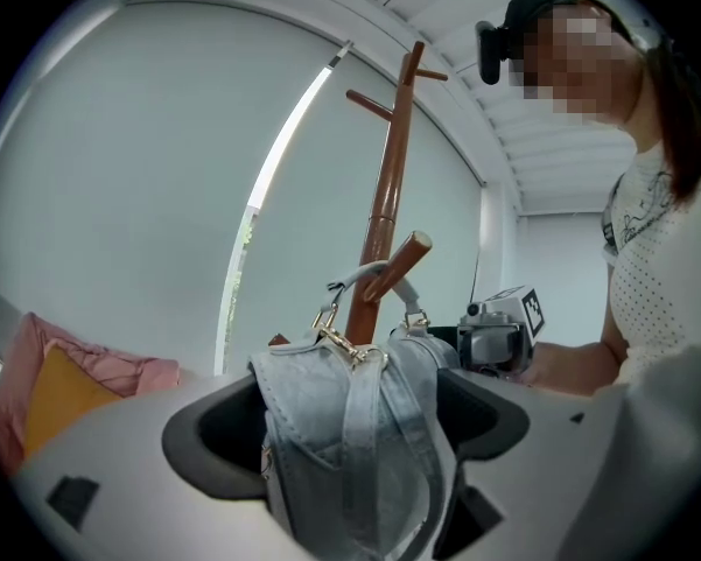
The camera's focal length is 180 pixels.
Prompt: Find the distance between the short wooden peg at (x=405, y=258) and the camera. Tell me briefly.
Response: About 12.2 cm.

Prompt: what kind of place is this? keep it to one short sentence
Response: it looks like a bright indoor room with pale blinds or panels and a white ceiling.

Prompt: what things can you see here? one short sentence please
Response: there's a pale blue-grey handbag, a brown wooden coat stand, a yellow cushion, something pink and puffy, and a person wearing a head-mounted device and holding a gadget.

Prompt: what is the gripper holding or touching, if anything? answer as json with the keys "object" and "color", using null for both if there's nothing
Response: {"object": "handbag", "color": "pale blue-grey"}

